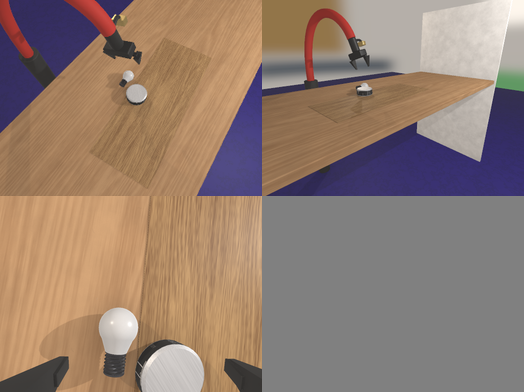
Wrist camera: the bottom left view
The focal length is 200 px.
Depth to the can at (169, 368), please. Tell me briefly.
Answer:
Somewhere near 0.240m.
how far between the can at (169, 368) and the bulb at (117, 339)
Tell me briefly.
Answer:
Roughly 0.077m.
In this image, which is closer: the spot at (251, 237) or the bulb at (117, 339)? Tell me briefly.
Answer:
Going with the bulb at (117, 339).
